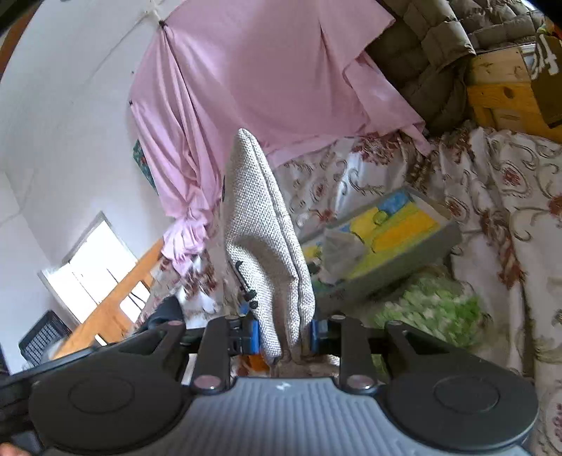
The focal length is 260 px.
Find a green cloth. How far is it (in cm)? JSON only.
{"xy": [432, 305], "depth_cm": 25.7}
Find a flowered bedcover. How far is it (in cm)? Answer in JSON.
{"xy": [492, 196], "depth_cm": 31.4}
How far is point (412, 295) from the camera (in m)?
0.29
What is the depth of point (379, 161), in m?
0.60
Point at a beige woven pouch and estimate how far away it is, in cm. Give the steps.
Location: (261, 231)
Endpoints: (229, 159), (299, 351)
Apparent span = sqrt((299 - 229)**2 + (351 - 159)**2) = 204 px
Physical span ~ 9.1 cm
Depth = focal length * physical span / apparent span = 260 * 9.1 / 204 = 11.6 cm
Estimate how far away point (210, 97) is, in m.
0.96
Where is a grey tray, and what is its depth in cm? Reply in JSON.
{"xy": [415, 253], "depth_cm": 30.1}
